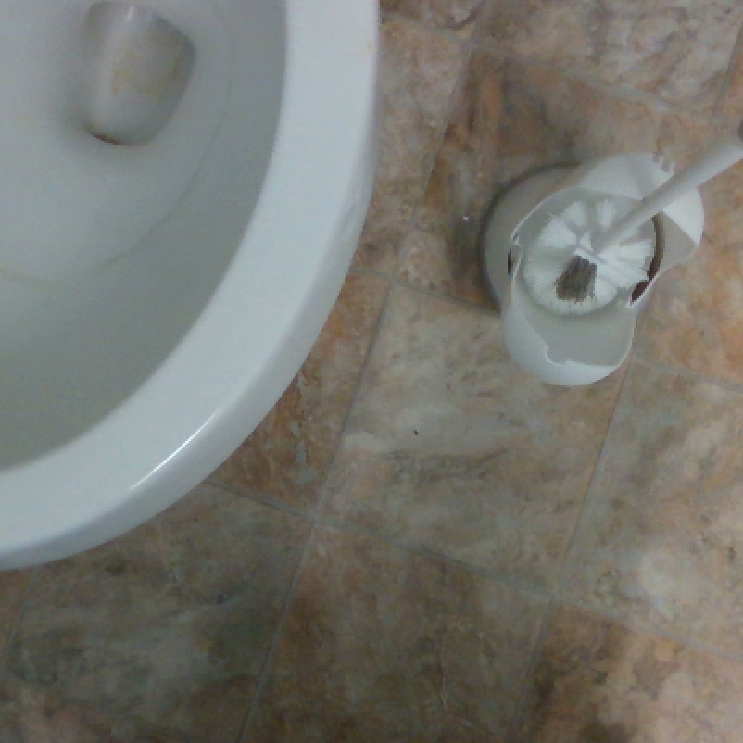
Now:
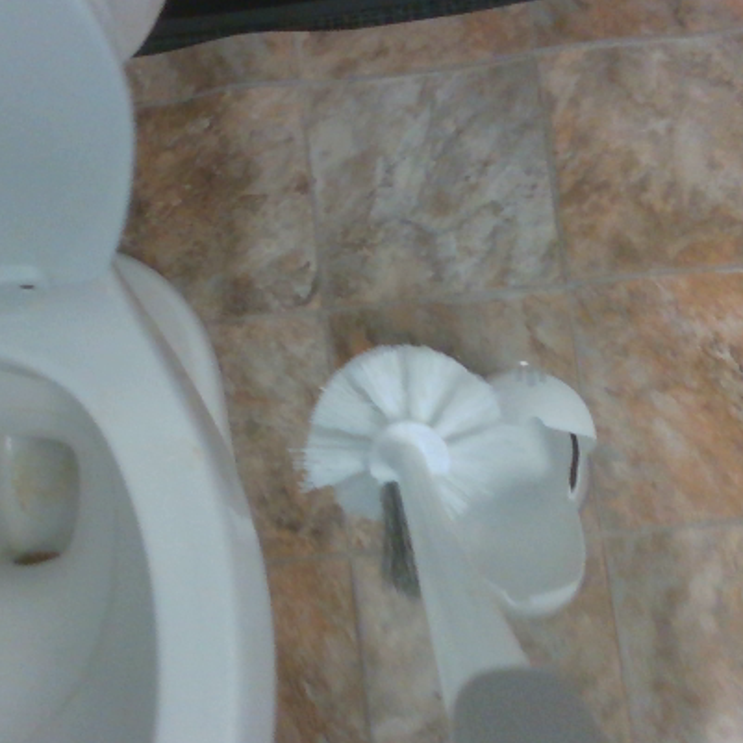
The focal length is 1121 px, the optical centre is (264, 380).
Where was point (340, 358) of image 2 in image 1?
[465, 96]
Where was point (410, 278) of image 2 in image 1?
[568, 47]
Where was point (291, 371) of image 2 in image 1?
[413, 88]
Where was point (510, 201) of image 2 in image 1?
[699, 15]
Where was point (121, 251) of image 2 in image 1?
out of view
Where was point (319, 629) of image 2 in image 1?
[338, 337]
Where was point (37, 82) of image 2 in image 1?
out of view
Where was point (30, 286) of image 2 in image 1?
out of view
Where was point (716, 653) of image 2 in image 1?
[683, 502]
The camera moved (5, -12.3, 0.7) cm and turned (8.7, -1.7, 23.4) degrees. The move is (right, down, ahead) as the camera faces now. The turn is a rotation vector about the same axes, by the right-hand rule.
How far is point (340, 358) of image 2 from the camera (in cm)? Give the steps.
Match in image 1: (465, 96)
Lens distortion: small
Corrected for the turn = (465, 96) rotated by (-8.7, 1.7, -23.4) degrees = (399, 206)
Parallax in y = 206 - 358 = -152 px
Pixels from centre = 206 - 380 = -174 px
Depth = (focal length * move down - pixels from centre * move ahead) / parallax = (1121 * (-12.3) - (-174) * 0.7) / (-152) = (-13788.3 - (-121.8)) / (-152) = -13666.5 / (-152) = 89.9 cm
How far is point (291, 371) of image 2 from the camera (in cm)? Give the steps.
Match in image 1: (413, 88)
Lens distortion: small
Corrected for the turn = (413, 88) rotated by (-8.7, 1.7, -23.4) degrees = (350, 219)
Parallax in y = 219 - 371 = -152 px
Pixels from centre = 219 - 380 = -161 px
Depth = (focal length * move down - pixels from centre * move ahead) / parallax = (1121 * (-12.3) - (-161) * 0.7) / (-152) = (-13788.3 - (-112.7)) / (-152) = -13675.6 / (-152) = 90.0 cm
